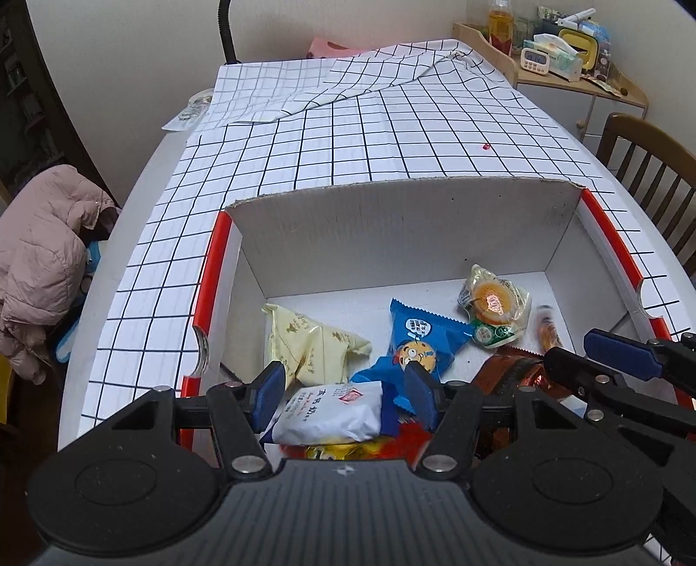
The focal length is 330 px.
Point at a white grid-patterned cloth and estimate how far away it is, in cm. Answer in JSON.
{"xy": [457, 120], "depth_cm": 46.7}
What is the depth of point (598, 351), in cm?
16.4
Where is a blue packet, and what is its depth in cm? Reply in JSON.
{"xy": [429, 338], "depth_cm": 21.9}
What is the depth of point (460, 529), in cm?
4.0
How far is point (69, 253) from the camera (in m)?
0.587
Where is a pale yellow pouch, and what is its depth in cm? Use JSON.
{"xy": [312, 350], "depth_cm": 22.0}
